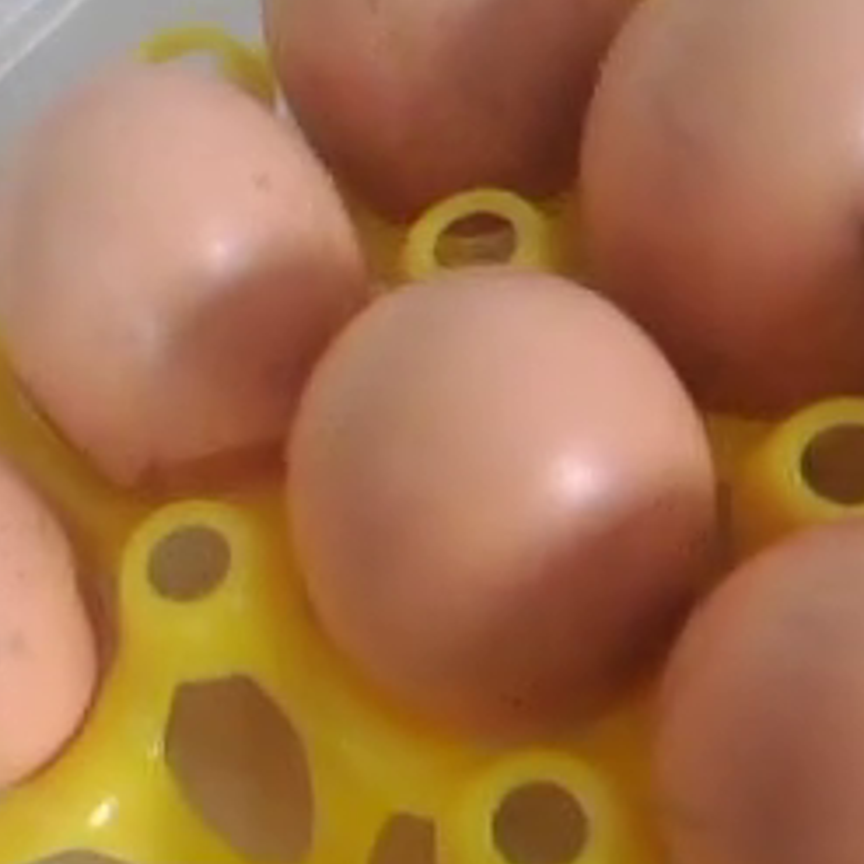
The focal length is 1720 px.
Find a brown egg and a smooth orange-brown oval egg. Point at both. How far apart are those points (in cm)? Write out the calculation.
Brown egg: at (792, 127), depth: about 16.3 cm
Smooth orange-brown oval egg: at (176, 267), depth: about 17.6 cm
Difference across the image: about 5.9 cm
Depth difference = 17.6 - 16.3 = 1.3 cm
Straight-line distance = sqrt(difference across the image^2 + depth difference^2) = sqrt(5.9^2 + 1.3^2) = 6.0 cm
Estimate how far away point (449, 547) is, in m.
0.156
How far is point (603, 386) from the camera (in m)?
0.154
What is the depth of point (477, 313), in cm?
15.8
